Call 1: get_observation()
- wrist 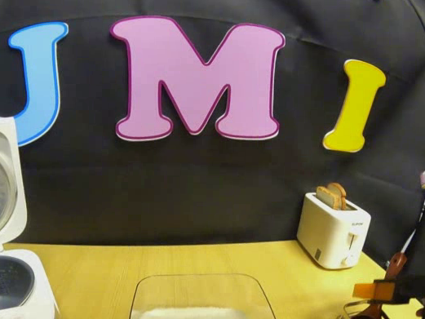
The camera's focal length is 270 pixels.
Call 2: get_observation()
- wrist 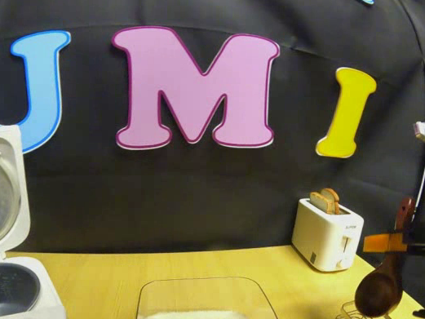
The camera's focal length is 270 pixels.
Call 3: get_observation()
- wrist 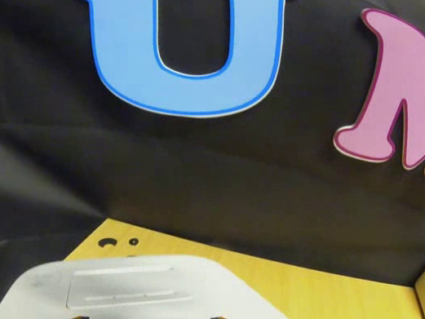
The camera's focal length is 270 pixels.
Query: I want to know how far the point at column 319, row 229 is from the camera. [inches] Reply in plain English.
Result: The camera is 19.3 inches from the point at column 319, row 229.
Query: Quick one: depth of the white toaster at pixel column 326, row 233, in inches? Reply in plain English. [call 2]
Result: Around 22.3 inches.
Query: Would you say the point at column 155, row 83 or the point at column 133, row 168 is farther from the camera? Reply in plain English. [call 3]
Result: It would be the point at column 133, row 168.
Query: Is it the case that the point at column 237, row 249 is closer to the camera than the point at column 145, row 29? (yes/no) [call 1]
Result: No.
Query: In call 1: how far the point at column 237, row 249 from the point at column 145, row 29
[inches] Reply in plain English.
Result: Close to 25.2 inches.
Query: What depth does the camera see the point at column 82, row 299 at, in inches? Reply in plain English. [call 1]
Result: Looks like 15.7 inches.
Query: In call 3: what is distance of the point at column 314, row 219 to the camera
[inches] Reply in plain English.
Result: Around 18.8 inches.
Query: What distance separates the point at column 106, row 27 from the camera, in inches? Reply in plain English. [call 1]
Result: I'd say 17.2 inches.
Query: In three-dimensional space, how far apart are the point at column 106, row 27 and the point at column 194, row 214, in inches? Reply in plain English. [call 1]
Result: approx 20.6 inches
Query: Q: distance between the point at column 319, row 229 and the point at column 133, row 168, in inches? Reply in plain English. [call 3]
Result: It comes to 15.6 inches.
